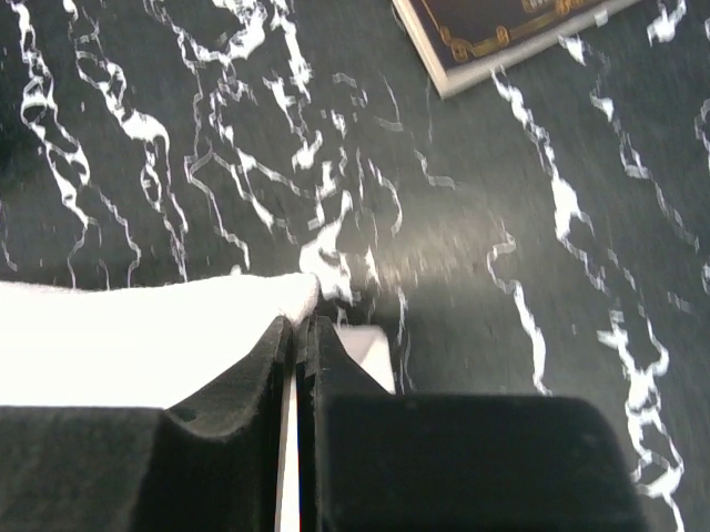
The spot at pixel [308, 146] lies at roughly 27 centimeters from the camera.
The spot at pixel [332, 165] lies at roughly 26 centimeters from the camera.
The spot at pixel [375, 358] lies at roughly 24 centimeters from the camera.
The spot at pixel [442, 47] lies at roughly 24 centimeters from the camera.
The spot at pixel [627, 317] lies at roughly 24 centimeters from the camera.
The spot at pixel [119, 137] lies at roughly 28 centimeters from the camera.
